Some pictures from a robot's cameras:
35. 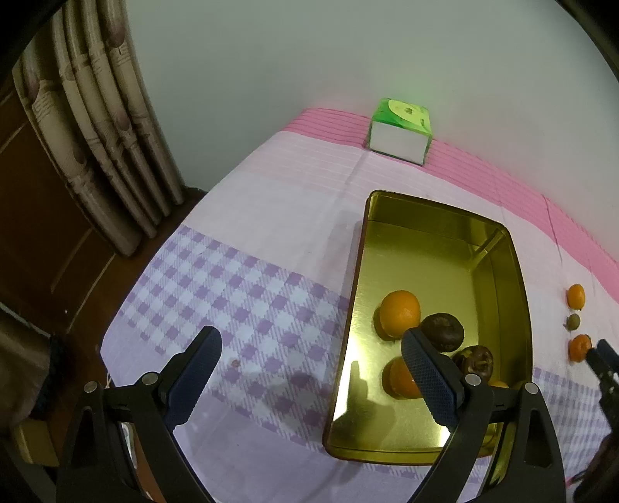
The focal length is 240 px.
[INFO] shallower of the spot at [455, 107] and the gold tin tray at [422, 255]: gold tin tray at [422, 255]
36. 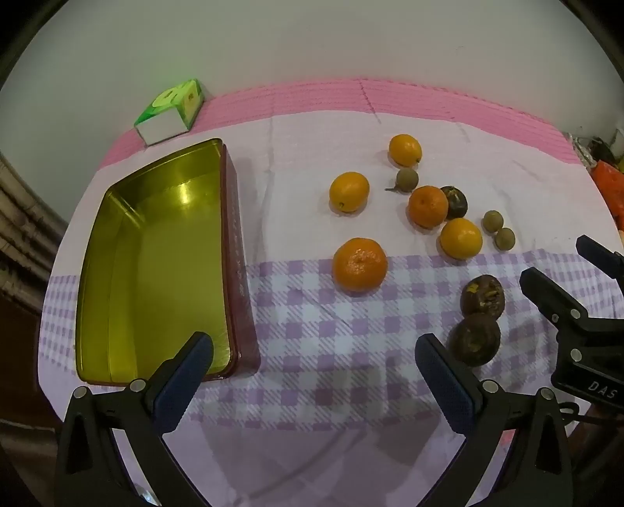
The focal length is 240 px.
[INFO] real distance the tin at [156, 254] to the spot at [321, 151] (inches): 8.8
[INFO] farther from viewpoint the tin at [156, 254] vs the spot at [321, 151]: spot at [321, 151]
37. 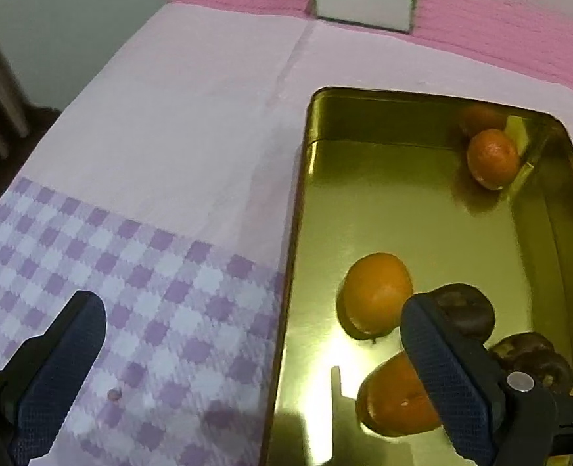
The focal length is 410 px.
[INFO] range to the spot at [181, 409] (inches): 7.4
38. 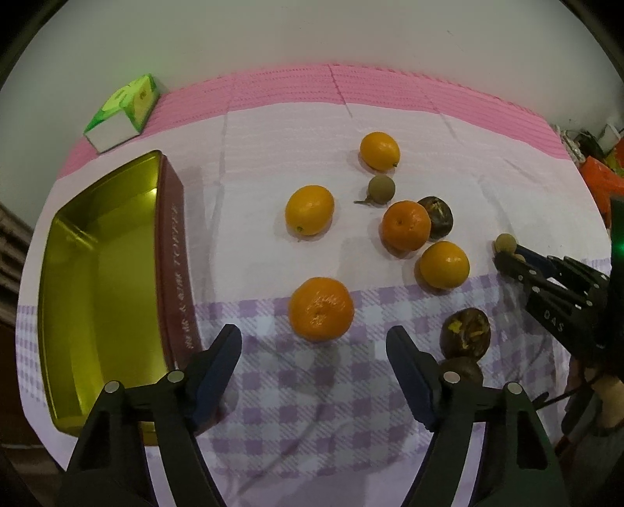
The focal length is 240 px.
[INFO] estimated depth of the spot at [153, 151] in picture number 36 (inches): 12.3
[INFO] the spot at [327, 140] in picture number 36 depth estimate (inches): 10.8
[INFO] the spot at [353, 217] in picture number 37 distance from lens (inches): 9.4
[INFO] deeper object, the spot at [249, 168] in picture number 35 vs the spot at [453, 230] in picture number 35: spot at [249, 168] in picture number 35
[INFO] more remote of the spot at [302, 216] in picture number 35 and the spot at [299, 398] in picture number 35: spot at [302, 216] in picture number 35
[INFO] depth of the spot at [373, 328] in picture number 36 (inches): 6.9
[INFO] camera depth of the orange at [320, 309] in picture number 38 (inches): 5.4
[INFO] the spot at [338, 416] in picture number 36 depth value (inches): 5.8
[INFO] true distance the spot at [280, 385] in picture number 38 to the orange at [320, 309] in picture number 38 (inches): 2.5
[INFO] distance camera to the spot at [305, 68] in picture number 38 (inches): 11.8
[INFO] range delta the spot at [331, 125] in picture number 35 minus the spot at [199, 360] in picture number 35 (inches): 12.3
